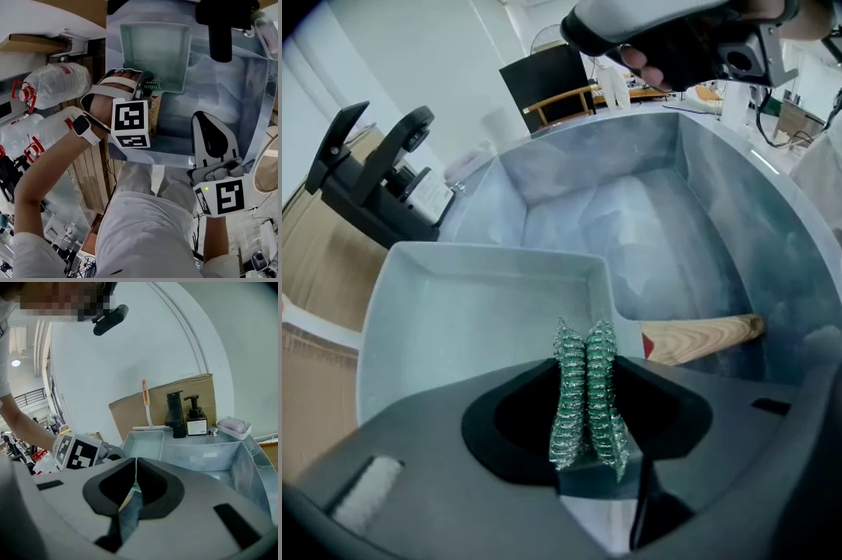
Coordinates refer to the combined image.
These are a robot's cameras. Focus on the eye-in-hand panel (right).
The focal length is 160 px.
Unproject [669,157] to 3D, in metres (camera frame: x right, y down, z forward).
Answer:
(0.208, -0.247, 0.243)

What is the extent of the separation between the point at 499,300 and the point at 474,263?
0.040 metres

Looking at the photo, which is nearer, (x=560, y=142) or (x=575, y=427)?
(x=575, y=427)

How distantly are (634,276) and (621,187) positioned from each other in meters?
0.194

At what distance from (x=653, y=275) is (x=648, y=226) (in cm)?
8.7

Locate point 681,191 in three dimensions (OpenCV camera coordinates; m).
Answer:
(0.212, -0.161, 0.232)

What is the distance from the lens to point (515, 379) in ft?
0.219

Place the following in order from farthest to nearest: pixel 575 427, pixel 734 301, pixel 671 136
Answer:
1. pixel 671 136
2. pixel 734 301
3. pixel 575 427

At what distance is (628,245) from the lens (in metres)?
0.233

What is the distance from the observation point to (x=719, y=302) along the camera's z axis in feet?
0.497

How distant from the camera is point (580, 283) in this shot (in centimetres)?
15.8

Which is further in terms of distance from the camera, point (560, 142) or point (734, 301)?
point (560, 142)

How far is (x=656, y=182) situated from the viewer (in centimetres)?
25.9

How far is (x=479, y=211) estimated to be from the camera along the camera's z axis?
0.218 m

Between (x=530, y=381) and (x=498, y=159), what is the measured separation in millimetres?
351

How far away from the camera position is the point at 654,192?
0.252 m

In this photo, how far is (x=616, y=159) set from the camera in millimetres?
264
